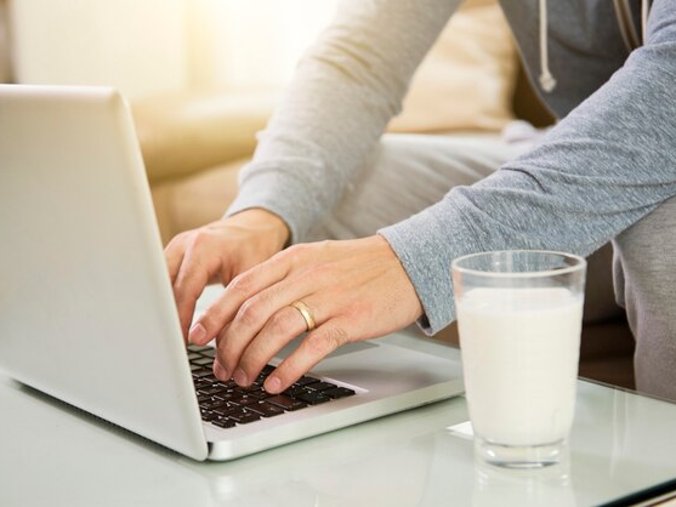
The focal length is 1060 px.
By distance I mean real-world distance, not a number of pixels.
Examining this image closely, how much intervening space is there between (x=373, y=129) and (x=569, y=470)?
73cm

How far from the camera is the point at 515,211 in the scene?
0.84m

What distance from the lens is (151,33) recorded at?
337 centimetres

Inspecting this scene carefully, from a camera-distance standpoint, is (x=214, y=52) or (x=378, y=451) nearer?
(x=378, y=451)

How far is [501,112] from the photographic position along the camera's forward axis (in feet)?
7.75

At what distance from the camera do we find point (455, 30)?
2.40 metres

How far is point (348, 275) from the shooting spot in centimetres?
77

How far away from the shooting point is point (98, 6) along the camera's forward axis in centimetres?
325

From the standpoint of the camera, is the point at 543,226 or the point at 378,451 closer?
the point at 378,451

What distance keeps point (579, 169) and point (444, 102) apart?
1.54 m

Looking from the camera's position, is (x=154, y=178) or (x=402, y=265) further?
(x=154, y=178)

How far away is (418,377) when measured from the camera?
789 millimetres

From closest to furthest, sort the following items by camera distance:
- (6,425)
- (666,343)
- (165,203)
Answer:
(6,425) < (666,343) < (165,203)

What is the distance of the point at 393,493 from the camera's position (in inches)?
23.8

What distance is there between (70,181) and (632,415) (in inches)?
16.1

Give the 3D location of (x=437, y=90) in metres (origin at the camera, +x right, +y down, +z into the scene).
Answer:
(0.22, -0.37, 2.38)

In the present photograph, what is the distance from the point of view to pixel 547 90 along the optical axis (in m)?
1.36

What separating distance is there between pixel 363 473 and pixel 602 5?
0.82 m

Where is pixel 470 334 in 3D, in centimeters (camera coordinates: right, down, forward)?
(8, 5, 60)

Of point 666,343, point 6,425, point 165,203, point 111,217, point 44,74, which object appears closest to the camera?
point 111,217

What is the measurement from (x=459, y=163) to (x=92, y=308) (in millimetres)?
749

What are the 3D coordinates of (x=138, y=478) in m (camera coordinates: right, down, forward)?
(-0.12, 0.14, 0.64)

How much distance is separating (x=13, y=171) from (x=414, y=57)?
0.76m
